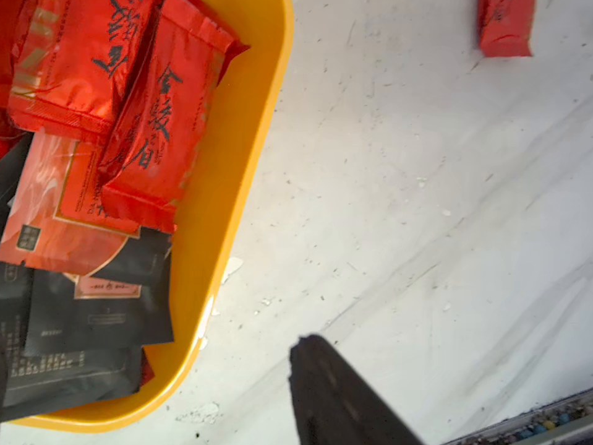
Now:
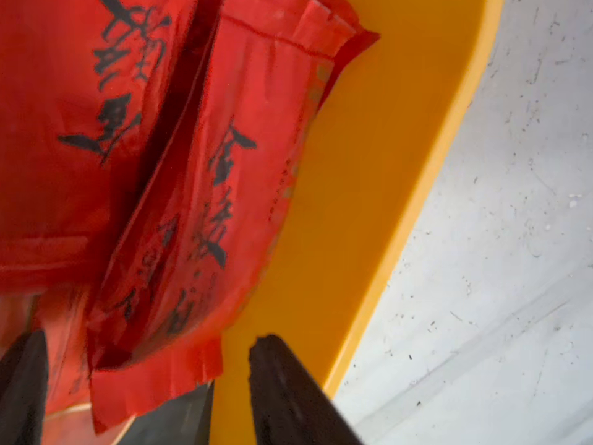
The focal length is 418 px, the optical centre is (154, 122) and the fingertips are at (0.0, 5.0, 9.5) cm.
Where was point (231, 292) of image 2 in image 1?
[174, 161]
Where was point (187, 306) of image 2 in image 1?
[149, 151]
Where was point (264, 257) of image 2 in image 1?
[191, 152]
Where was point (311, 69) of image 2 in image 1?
[210, 53]
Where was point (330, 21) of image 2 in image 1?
[217, 30]
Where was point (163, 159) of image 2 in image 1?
[137, 80]
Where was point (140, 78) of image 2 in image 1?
[126, 39]
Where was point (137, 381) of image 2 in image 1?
[126, 196]
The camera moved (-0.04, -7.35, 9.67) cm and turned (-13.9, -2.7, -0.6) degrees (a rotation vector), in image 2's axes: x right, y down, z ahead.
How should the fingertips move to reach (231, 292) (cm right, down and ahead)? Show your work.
Same point in image 1: (174, 161)
Lens distortion: small
With the camera's turn undone = (174, 161) rotated by (13.9, 2.7, 0.6) degrees = (194, 59)
Shift in y = 59 - 292 = -233 px
Pixels from centre = 59 - 122 = -63 px
Depth = (focal length · move down - pixels from centre · move ahead) / shift = (418 · (-7.35) - (-63) · 9.67) / (-233) = (-3072.3 - (-609.21)) / (-233) = -2463.09 / (-233) = 10.6 cm
Right of the camera ≈ 2.0 cm
Down from the camera ≈ 4.0 cm
From the fingertips = (right, down, depth) - fingertips = (2.0, 4.0, 10.6) - (0.0, 5.0, 9.5) = (2.0, -1.0, 1.1) cm
Would the fingertips close on that exact spot? maybe
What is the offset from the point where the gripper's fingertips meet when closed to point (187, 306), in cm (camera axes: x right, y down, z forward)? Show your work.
Same point in image 1: (149, 151)
Lens distortion: small
With the camera's turn undone = (149, 151) rotated by (13.9, 2.7, 0.6) degrees = (169, 49)
Shift in y = 49 - 306 = -257 px
Pixels from centre = 49 - 122 = -73 px
Depth = (focal length · move down - pixels from centre · move ahead) / shift = (418 · (-7.35) - (-73) · 9.67) / (-257) = (-3072.3 - (-705.91)) / (-257) = -2366.39 / (-257) = 9.2 cm
Right of the camera ≈ 0.7 cm
Down from the camera ≈ 3.8 cm
From the fingertips = (right, down, depth) - fingertips = (0.7, 3.8, 9.2) - (0.0, 5.0, 9.5) = (0.7, -1.2, -0.3) cm
Would the fingertips close on that exact spot? maybe
